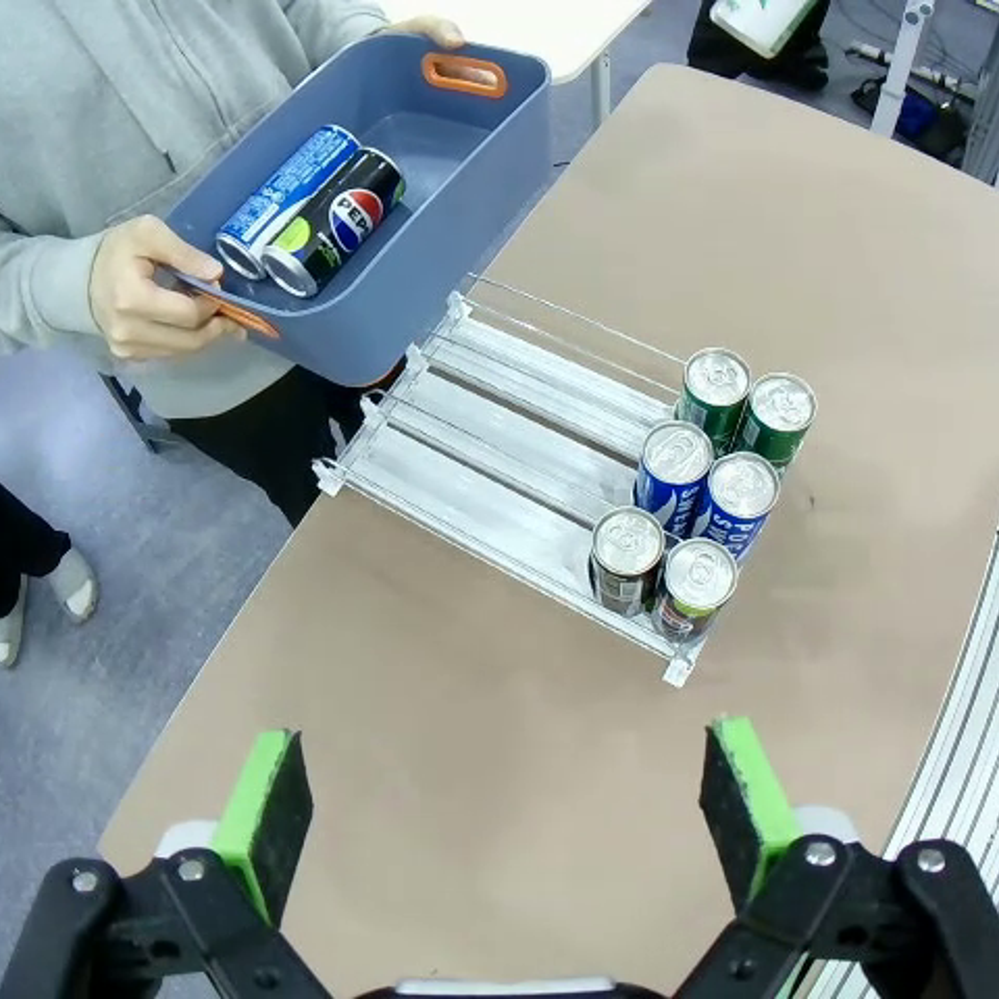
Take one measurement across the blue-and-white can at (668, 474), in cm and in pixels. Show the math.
Physical size ≈ 5.0 cm
Edges: (639, 466), (705, 486)
Size in pixels = √((705 - 639)² + (486 - 466)²) = 69 px
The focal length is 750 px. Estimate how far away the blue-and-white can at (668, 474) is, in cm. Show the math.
Depth = focal length · physical size / size in pixels = 750 · 5.0 / 69 = 54.3 cm
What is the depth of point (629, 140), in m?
0.86
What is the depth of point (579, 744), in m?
0.59
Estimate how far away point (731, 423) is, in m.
0.57
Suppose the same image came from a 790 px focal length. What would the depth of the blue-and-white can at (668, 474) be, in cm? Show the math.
Depth = focal length · physical size / size in pixels = 790 · 5.0 / 69 = 57.2 cm
